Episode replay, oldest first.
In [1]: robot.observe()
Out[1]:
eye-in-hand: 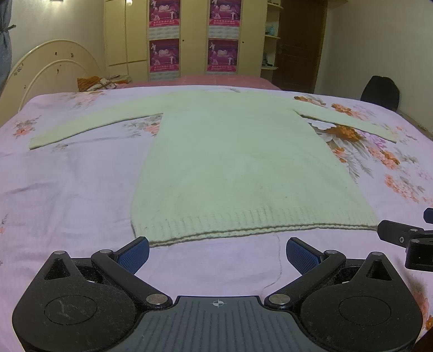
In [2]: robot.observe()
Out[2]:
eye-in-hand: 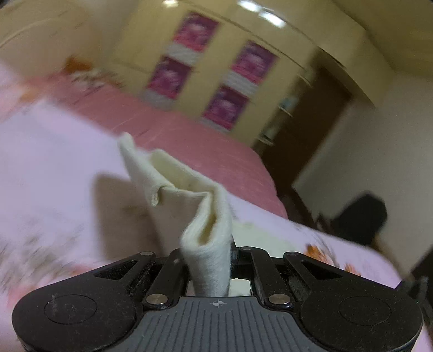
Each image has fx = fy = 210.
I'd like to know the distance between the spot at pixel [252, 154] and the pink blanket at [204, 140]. 622 millimetres.
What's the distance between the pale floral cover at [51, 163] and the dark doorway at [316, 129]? 3613 millimetres.
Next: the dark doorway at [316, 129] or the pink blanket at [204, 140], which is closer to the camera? The pink blanket.
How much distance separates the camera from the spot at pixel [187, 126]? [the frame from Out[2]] 1690 millimetres.
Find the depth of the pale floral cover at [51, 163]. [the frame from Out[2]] 219 millimetres.
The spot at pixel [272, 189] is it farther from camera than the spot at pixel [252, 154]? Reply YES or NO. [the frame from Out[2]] NO.
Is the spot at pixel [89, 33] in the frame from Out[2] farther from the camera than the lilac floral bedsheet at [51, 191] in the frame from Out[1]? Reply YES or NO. YES.
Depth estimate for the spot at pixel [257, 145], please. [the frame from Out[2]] 3265 millimetres.
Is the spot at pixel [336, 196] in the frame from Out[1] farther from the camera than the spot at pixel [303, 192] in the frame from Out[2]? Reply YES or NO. NO.
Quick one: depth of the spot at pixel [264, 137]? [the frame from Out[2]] 3062 millimetres.
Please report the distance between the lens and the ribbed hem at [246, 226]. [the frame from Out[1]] 223 millimetres.
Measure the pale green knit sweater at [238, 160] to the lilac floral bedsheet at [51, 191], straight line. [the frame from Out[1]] 314 millimetres.
